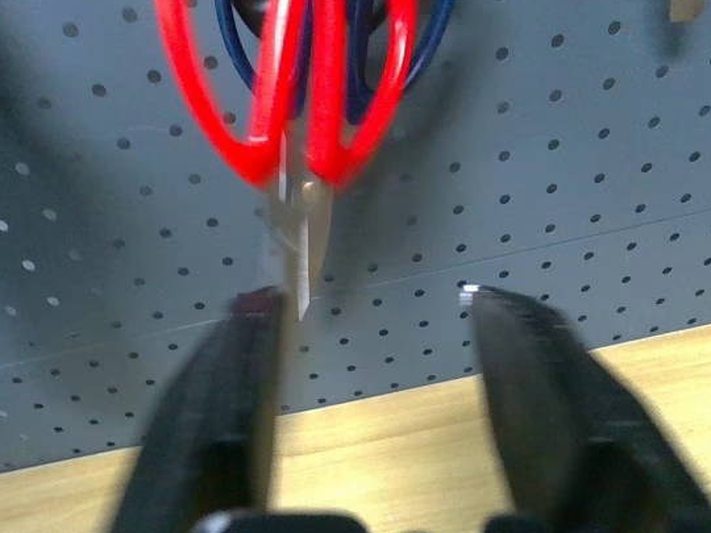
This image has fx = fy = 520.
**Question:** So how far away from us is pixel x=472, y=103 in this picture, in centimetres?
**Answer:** From the viewpoint of this photo, pixel x=472, y=103 is 23.5 centimetres away.

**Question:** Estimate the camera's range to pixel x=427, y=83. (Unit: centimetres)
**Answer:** Measured from the camera, pixel x=427, y=83 is 22.7 centimetres away.

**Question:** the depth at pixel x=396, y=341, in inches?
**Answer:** The distance between the lens and pixel x=396, y=341 is 12.7 inches.

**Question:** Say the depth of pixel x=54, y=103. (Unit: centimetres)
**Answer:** In this image, the depth of pixel x=54, y=103 is roughly 21.5 centimetres.

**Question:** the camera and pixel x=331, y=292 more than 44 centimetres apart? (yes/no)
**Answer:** no

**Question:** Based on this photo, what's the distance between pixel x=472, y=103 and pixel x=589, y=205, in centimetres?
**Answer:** Straight-line distance, pixel x=472, y=103 to pixel x=589, y=205: 9.1 centimetres.

